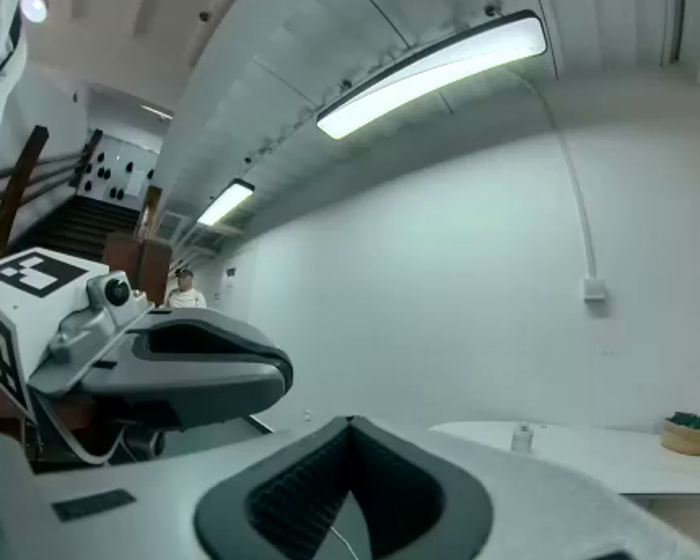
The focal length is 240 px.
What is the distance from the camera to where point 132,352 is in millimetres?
108

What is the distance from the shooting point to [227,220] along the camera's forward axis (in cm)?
355.4

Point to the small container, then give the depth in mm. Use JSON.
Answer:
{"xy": [521, 438], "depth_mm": 610}

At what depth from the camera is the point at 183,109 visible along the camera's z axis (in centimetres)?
126.0

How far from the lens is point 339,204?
2.088m

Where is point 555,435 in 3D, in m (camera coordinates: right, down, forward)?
(0.835, 0.610, 0.703)

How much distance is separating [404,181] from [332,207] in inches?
28.17

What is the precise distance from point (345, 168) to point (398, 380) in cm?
182.2

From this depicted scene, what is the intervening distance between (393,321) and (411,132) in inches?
55.99

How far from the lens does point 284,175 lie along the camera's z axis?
249.6 centimetres

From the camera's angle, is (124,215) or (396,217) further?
(124,215)

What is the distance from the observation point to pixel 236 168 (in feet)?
7.694

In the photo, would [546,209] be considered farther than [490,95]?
No

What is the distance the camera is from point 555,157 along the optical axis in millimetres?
1006

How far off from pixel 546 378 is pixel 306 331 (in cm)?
168.2

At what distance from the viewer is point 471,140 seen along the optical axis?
1.370 metres

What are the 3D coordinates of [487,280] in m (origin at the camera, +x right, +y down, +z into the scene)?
(0.700, -0.003, 1.159)

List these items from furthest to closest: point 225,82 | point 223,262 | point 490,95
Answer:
point 223,262 > point 490,95 > point 225,82
